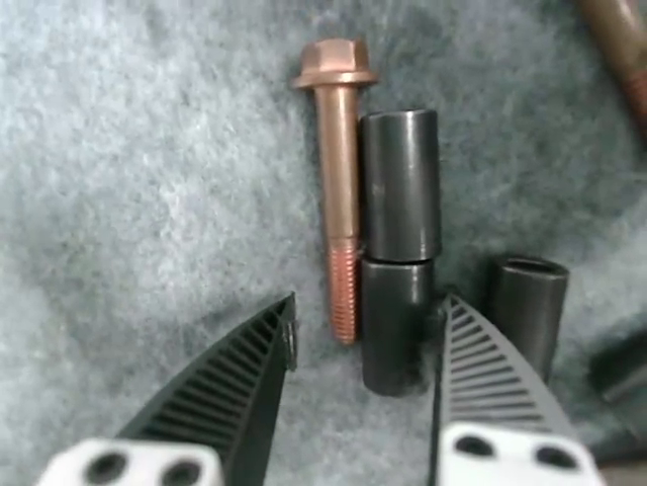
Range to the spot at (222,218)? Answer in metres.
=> From where the picture was taken, the spot at (222,218) is about 0.124 m away.
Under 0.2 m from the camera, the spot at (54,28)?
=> Yes.
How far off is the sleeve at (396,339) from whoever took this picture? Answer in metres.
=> The image puts the sleeve at (396,339) at a depth of 0.108 m.
